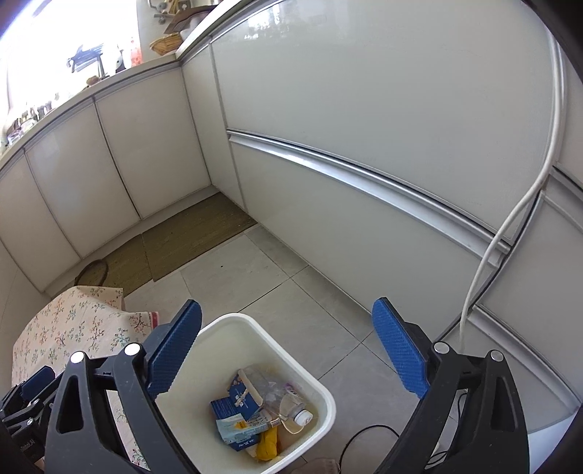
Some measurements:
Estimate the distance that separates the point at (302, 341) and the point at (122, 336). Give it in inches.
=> About 16.5 inches, straight-line.
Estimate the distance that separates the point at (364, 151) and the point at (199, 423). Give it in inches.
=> About 21.7 inches, straight-line.
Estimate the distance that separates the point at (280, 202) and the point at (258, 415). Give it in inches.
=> About 19.4 inches, straight-line.
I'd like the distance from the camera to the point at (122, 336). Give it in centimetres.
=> Maybe 29.9 centimetres.
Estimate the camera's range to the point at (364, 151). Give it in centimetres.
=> Estimated at 28.3 centimetres.
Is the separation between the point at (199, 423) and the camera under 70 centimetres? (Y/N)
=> Y
